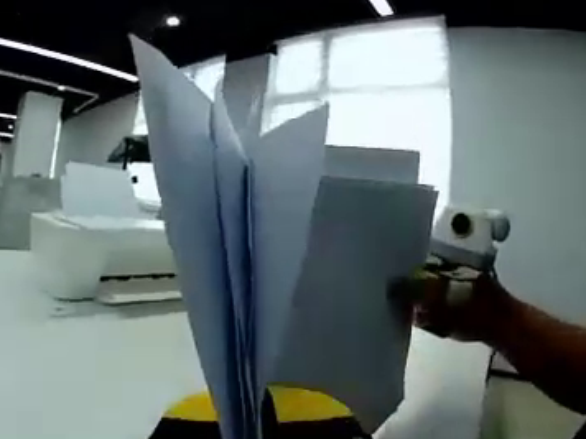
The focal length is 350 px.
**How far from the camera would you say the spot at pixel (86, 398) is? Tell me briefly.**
Depth: 26.0 cm.

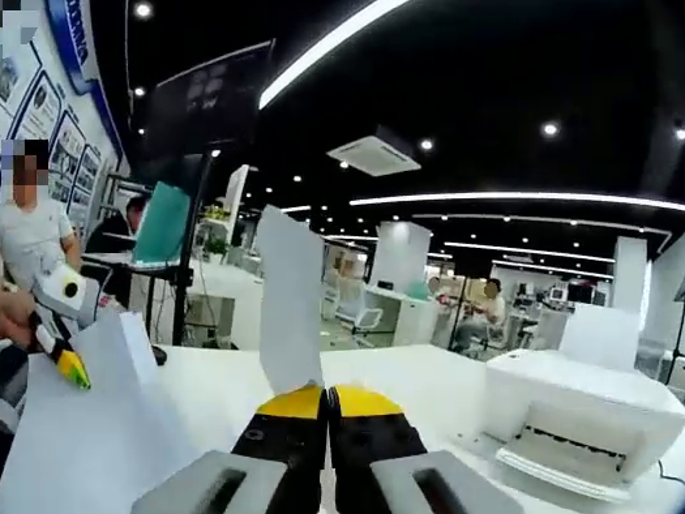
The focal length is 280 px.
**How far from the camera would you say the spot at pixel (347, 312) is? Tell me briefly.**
Depth: 350.3 cm.

